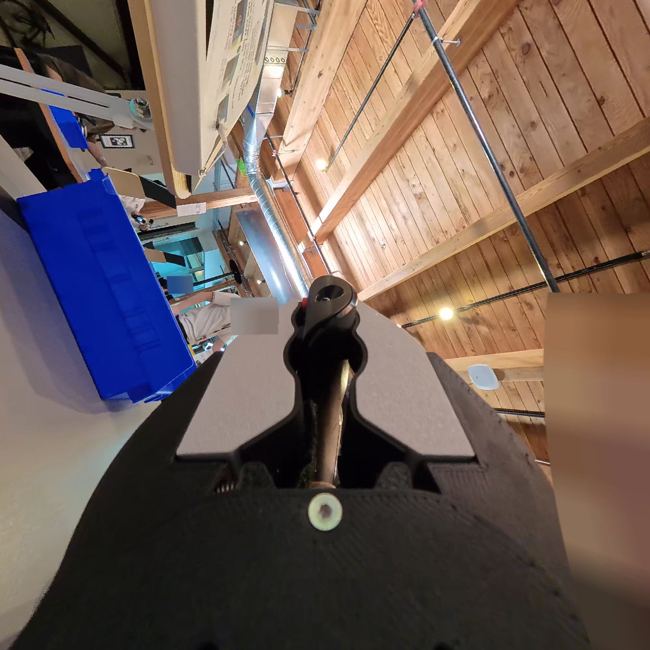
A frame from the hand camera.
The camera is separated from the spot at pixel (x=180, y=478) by 58 millimeters.
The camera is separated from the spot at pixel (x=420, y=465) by 61 millimeters.
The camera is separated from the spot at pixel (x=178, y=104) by 191 millimeters.
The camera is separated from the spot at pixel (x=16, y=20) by 4598 millimeters.
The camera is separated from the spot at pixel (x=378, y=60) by 2714 millimeters.
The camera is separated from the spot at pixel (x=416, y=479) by 64 millimeters.
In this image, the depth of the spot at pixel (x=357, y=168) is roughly 2983 millimeters.
